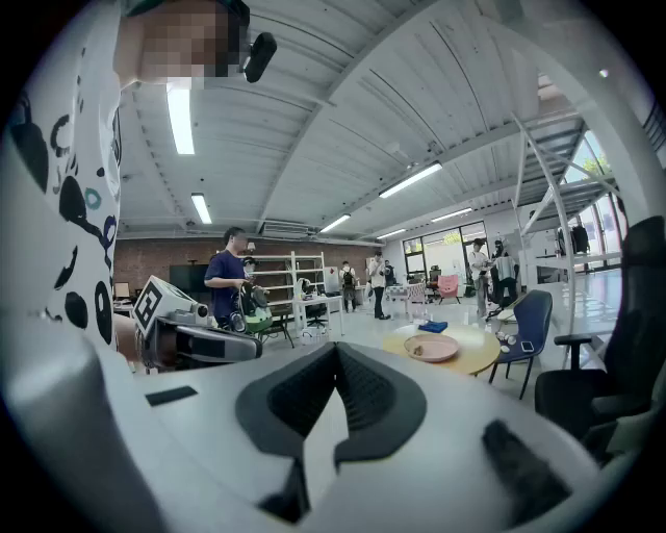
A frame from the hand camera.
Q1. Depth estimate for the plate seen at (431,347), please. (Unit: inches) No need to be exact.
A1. 25 inches

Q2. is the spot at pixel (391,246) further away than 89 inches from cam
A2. yes

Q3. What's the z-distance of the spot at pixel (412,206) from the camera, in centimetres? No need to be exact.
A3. 396 centimetres

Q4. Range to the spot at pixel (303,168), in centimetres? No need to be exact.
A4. 234 centimetres

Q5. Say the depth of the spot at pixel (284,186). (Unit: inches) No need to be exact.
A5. 108 inches

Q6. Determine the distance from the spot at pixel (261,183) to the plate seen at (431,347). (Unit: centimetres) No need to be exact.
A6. 325 centimetres

